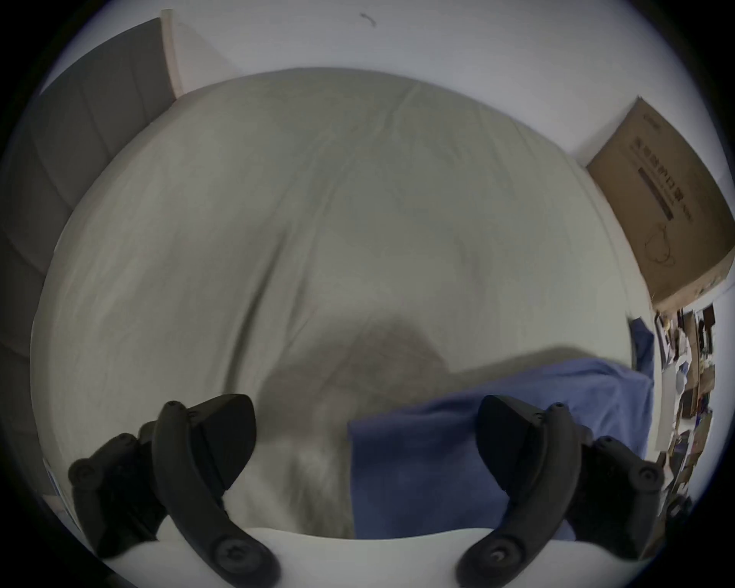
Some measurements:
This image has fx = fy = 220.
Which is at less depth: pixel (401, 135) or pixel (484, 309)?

pixel (484, 309)

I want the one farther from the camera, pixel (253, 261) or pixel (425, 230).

Pixel (425, 230), by depth.

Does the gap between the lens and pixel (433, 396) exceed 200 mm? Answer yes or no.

No.

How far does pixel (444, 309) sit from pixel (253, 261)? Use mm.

Best guess: 117 mm.

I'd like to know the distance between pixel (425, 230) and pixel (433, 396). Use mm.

Around 106 mm.

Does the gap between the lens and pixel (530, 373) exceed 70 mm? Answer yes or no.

Yes.

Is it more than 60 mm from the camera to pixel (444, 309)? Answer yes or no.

Yes.

